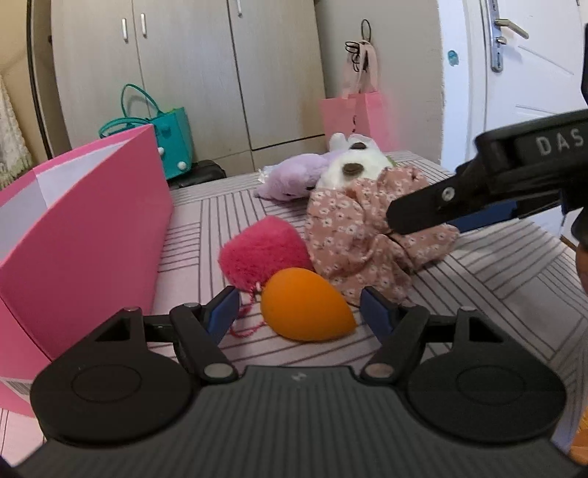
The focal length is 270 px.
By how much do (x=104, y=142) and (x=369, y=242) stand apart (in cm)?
32.0

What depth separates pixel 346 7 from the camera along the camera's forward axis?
719 mm

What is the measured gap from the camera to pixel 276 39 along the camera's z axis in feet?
2.88

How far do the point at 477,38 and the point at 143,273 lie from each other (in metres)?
0.76

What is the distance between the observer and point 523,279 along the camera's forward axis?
15.9 centimetres

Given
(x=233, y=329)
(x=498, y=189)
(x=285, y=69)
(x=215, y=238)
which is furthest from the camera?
(x=285, y=69)

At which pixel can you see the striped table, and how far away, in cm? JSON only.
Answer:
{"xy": [496, 279], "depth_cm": 16.7}

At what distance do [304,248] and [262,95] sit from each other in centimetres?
95.5

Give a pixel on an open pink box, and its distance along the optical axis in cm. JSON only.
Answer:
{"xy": [85, 228], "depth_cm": 10.9}

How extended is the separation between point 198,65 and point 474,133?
0.92 m

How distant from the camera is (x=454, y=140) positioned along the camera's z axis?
54.7 centimetres

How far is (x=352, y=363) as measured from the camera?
133 mm

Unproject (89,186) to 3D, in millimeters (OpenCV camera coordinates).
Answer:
(-115, -22, 120)

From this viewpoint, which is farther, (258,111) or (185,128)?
(258,111)

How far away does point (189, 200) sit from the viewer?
34.1 cm

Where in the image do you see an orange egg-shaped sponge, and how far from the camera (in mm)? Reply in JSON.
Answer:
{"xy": [305, 307], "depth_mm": 136}

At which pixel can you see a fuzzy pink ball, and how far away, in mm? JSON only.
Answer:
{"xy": [265, 250], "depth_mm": 176}

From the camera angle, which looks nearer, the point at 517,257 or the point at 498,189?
the point at 498,189

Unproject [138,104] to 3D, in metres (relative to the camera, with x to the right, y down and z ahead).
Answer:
(-0.572, -0.441, 0.800)

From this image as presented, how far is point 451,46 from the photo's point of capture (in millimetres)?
430

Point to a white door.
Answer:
[515, 74]

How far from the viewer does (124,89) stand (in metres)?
0.75
